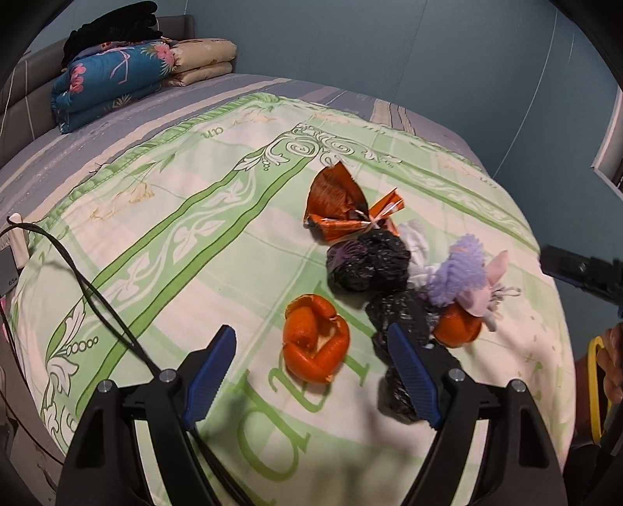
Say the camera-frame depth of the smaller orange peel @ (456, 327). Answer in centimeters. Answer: It's 19.9 cm away.
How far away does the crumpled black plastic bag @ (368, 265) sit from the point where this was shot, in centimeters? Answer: The depth is 20.0 cm.
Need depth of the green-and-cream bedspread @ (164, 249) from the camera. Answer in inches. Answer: Roughly 8.6 in from the viewpoint.
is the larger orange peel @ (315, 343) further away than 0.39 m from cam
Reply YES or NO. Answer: NO
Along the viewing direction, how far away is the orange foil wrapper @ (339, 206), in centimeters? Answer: The depth is 25.6 cm.
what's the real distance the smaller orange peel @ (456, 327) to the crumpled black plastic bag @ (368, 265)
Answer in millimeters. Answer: I'd say 112 mm.
